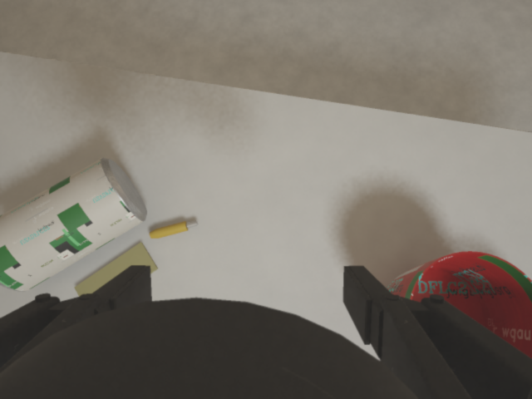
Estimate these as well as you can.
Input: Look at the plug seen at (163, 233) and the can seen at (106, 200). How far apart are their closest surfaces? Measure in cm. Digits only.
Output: 1.3
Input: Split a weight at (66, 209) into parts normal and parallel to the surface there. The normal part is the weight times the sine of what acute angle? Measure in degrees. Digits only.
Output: 80
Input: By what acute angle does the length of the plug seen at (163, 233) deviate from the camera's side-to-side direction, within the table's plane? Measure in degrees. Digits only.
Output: 15
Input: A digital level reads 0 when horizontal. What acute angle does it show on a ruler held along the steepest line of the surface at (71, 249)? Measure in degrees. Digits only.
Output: 67
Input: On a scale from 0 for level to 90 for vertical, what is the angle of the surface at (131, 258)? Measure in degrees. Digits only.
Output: 0
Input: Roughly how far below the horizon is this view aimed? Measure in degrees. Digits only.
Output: 73
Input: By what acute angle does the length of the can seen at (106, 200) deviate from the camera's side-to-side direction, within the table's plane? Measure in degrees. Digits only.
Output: 32
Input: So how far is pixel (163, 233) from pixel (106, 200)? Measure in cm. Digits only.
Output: 6.3
